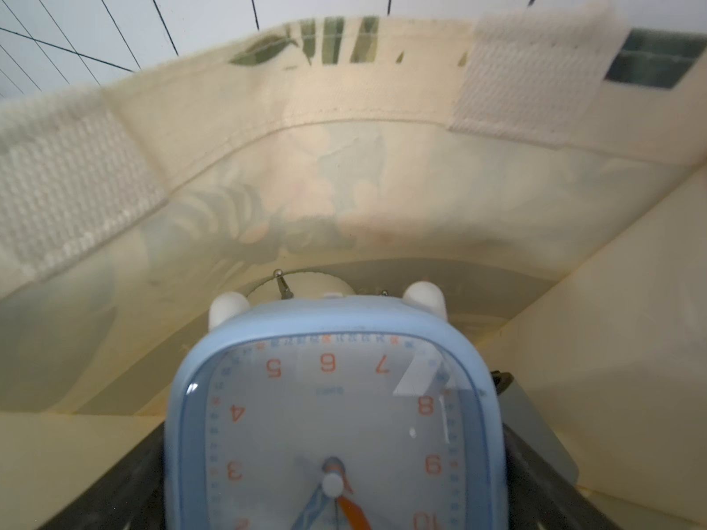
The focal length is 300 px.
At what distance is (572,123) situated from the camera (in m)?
0.102

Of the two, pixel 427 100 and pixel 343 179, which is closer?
pixel 427 100

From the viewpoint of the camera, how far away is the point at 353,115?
0.107 meters

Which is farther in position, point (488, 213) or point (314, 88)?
point (488, 213)

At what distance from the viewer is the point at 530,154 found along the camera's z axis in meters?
0.113

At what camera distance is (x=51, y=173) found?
0.068 metres

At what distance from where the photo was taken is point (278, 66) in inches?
3.62

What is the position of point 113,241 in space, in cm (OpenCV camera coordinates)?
(-7.5, -0.7, 8.8)

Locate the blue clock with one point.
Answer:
[333,412]

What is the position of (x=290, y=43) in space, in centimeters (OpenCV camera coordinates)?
(-1.9, -6.3, 9.0)

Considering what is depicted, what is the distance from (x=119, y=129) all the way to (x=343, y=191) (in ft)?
0.261

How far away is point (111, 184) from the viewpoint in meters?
0.078

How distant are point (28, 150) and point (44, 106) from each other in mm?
10

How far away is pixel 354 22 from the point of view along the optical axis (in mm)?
89

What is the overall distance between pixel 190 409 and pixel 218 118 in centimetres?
8.0

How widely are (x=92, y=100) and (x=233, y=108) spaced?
0.118 ft

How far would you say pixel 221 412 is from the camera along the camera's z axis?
0.077 m

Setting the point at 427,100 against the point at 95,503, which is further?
the point at 427,100
